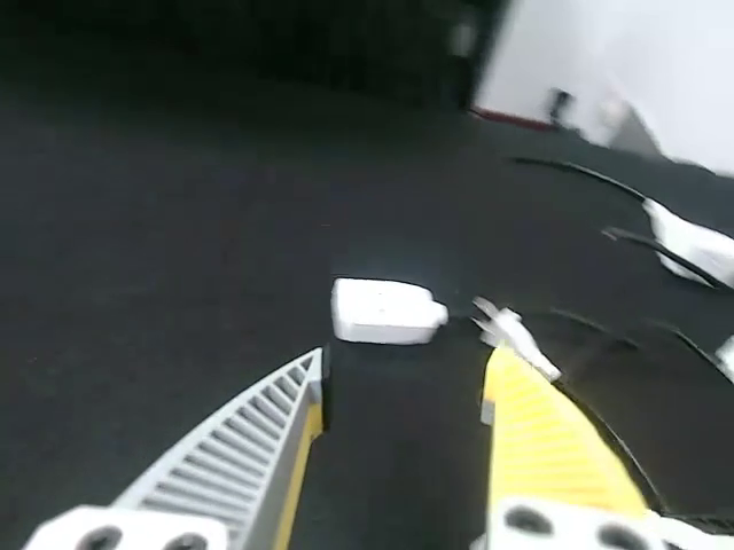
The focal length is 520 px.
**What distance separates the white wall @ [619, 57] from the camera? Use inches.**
Approx. 53.1 inches.

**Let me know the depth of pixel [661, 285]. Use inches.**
Approx. 13.8 inches.

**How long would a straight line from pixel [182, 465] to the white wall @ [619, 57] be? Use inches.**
Approx. 61.3 inches.

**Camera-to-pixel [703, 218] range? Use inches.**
Approx. 16.1 inches.

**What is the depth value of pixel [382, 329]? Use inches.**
Approx. 10.6 inches.

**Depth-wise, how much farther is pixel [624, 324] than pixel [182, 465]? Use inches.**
Approx. 9.2 inches.

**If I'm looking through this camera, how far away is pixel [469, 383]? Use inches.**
Approx. 10.8 inches.

